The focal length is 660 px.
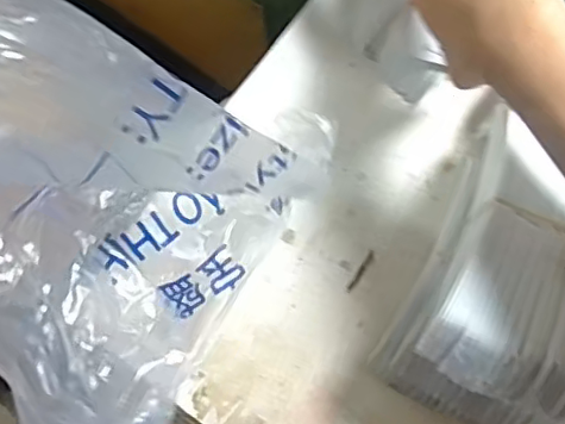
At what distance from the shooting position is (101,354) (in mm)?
407

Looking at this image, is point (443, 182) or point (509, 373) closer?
point (509, 373)

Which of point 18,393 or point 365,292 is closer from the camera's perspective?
point 18,393

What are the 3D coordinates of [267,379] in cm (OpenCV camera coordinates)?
(-1.0, 12.7, 52.1)

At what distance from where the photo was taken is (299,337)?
1.729 ft

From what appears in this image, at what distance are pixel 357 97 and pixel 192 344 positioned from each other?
0.241m

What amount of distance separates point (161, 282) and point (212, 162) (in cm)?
12.4

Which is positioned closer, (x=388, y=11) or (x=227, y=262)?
(x=227, y=262)

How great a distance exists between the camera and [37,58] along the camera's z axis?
267mm

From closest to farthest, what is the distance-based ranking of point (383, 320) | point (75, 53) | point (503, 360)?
point (75, 53), point (503, 360), point (383, 320)

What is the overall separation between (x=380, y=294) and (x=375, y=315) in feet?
0.054

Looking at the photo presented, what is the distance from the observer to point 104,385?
405mm

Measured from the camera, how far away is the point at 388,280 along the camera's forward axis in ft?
1.754

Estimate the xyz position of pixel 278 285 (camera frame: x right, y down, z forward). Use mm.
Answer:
(-2, 58, 535)

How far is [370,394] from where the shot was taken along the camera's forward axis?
0.513 metres

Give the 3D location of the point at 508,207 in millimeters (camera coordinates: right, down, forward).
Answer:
(134, -2, 379)

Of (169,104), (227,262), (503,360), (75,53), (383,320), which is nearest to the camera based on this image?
(75,53)

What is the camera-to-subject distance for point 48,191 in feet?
1.309

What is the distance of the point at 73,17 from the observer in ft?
0.913

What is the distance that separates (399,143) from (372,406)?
21.1 cm

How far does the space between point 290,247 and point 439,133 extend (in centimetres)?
15.7

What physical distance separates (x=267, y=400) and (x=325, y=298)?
0.287 ft

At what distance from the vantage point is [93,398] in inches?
15.74
